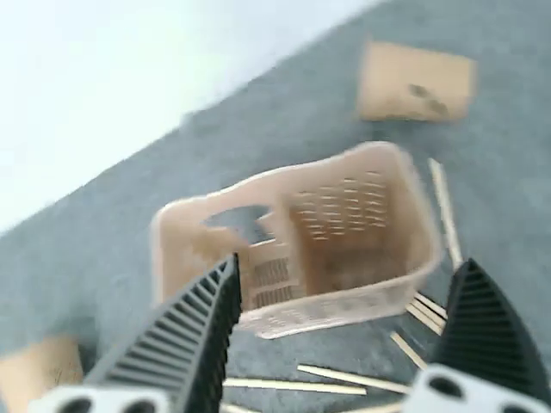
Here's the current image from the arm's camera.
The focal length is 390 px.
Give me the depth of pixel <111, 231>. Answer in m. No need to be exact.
0.43 meters.
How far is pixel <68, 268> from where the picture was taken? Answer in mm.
428 millimeters.
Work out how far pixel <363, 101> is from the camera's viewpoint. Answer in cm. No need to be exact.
35 centimeters.
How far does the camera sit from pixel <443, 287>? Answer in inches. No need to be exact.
13 inches.
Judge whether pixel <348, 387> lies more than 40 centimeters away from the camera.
No.
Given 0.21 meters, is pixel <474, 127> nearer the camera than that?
No.
